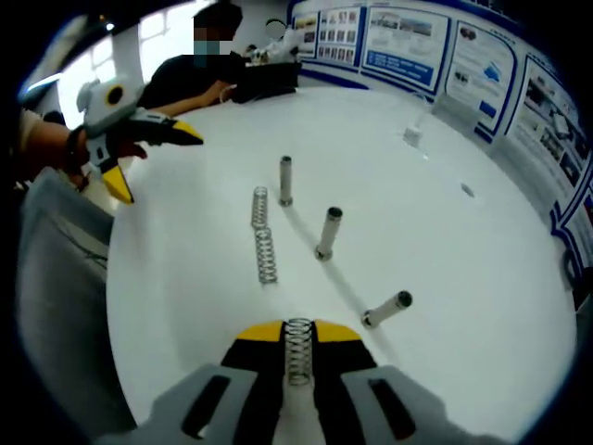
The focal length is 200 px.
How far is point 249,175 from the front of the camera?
24.9 cm

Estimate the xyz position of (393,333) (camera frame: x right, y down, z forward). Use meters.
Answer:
(0.080, 0.089, 0.135)

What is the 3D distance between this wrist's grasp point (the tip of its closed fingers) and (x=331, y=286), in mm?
45

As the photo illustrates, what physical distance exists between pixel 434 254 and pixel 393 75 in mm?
2610

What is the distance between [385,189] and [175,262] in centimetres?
27.2

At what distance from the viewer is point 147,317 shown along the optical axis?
126mm

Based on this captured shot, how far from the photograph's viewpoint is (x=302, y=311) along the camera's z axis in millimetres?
148

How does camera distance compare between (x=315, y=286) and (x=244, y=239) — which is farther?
(x=244, y=239)

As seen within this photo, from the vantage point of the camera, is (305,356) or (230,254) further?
(230,254)

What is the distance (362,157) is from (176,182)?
0.296 m

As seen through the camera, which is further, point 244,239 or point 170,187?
point 170,187

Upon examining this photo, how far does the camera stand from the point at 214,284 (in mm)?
156

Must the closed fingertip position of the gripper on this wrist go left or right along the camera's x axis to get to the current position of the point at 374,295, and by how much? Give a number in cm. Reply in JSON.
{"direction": "right", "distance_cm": 6.3}

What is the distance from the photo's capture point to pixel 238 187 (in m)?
0.233

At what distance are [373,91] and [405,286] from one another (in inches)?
40.02

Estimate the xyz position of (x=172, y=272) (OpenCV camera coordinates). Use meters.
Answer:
(-0.124, 0.042, 0.158)

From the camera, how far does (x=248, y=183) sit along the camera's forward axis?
0.239 m

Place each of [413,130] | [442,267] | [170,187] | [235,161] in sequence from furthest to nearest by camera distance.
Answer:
[413,130] > [235,161] > [170,187] > [442,267]

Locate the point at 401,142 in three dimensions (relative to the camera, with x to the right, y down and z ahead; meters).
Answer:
(0.229, -0.195, 0.363)

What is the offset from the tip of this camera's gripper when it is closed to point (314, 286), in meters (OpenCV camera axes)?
(0.009, -0.012, 0.036)

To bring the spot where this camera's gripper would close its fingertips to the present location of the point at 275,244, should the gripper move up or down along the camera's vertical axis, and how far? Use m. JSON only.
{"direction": "up", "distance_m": 0.047}

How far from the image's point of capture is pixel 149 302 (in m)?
0.135

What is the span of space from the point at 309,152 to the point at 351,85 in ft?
9.954

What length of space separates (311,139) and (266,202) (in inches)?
7.14

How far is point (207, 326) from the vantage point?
13.2cm

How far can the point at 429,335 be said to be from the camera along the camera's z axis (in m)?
0.131

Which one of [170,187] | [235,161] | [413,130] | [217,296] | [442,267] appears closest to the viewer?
[217,296]
